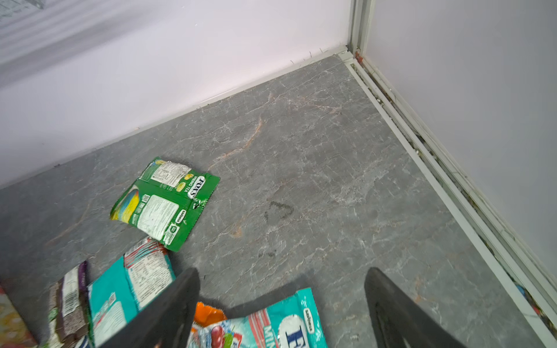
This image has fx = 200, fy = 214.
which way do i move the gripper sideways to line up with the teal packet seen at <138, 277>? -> left
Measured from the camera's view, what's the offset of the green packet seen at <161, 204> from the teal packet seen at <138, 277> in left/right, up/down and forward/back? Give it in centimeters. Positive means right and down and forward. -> [0.5, -9.1, 4.8]
